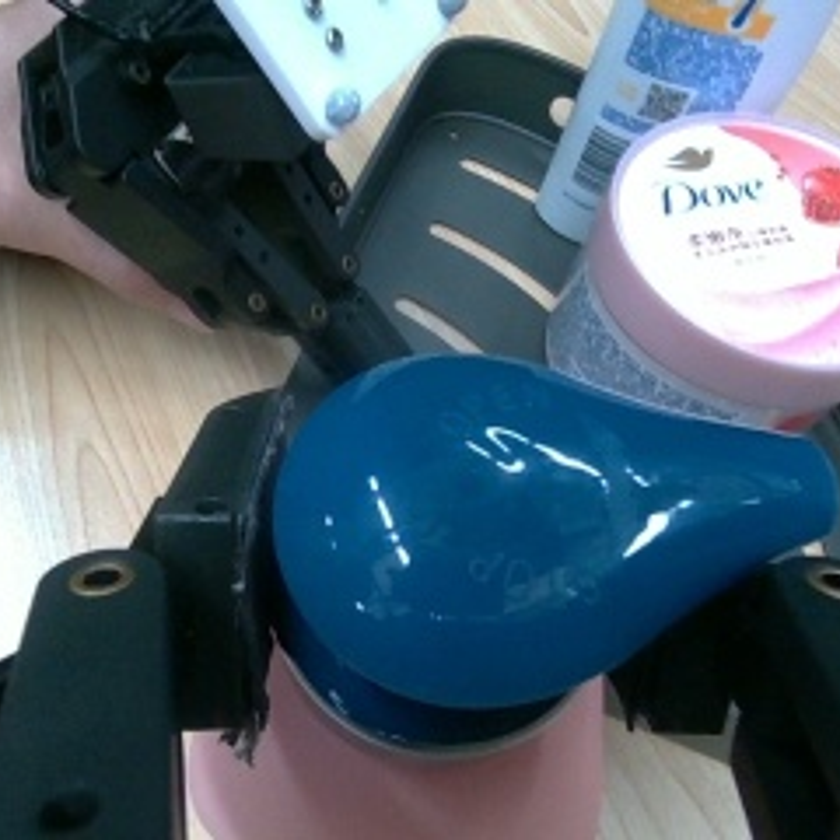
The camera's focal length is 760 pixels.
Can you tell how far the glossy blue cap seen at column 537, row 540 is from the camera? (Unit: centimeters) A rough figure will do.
7
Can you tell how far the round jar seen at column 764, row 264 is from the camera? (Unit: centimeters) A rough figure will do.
21
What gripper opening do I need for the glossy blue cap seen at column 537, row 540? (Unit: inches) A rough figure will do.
2
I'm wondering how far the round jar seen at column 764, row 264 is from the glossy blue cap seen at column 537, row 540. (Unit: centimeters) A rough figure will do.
17
